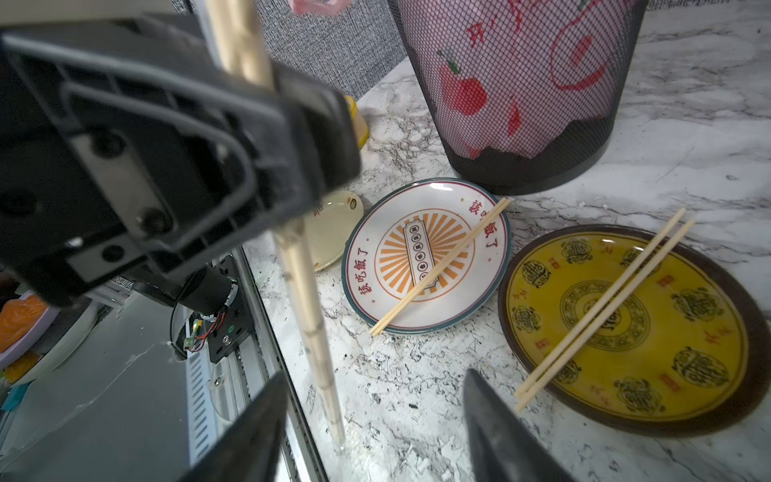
**Question:** Pretend the robot grabs the yellow plate seen at (688, 375) and brings it to the sunburst plate seen at (366, 266). Does the gripper carry it left or right in the frame?
[a] left [b] right
**Answer:** a

**Question:** in the picture, is the sunburst plate seen at (366, 266) down or up relative to the yellow plate seen at (688, 375)?
[a] down [b] up
**Answer:** b

**Question:** Which is it for the yellow plate seen at (688, 375) to reach the sunburst plate seen at (366, 266): farther from the camera, or closer to it?
[a] closer [b] farther
**Answer:** b

